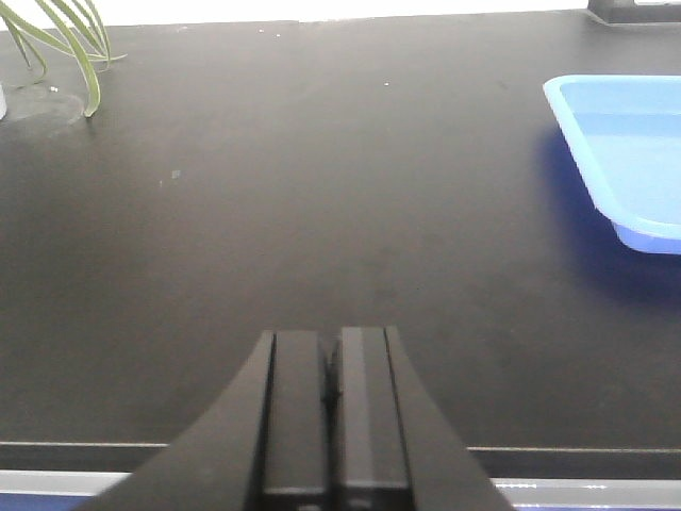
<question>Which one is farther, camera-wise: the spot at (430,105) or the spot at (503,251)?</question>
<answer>the spot at (430,105)</answer>
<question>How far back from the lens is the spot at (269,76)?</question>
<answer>636 mm</answer>
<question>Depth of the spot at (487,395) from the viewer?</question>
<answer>258 mm</answer>
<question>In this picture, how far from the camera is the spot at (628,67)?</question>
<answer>600 mm</answer>
